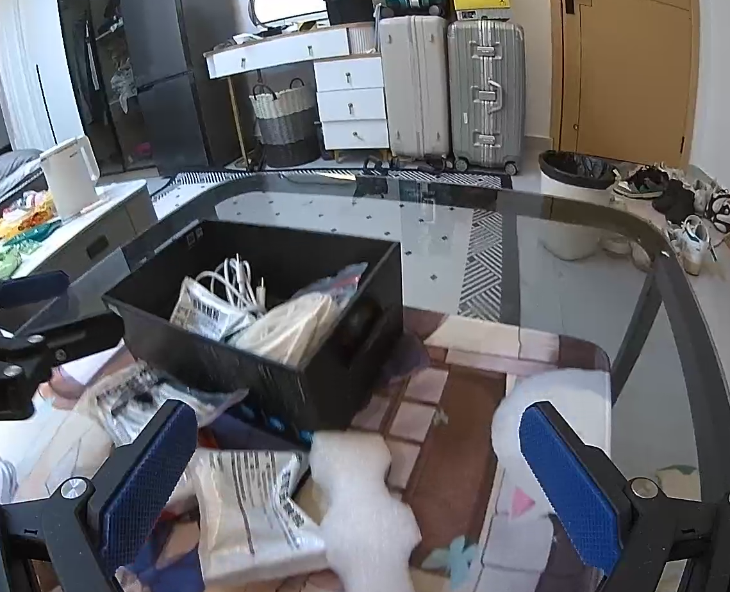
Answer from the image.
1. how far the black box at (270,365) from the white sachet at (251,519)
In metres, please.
0.078 m
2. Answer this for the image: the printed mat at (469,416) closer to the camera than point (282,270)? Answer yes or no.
yes
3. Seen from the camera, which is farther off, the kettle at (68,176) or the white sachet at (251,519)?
the kettle
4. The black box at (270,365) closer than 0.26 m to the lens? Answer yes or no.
yes
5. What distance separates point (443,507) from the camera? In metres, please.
0.177 m
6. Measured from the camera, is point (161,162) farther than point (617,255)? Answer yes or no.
yes
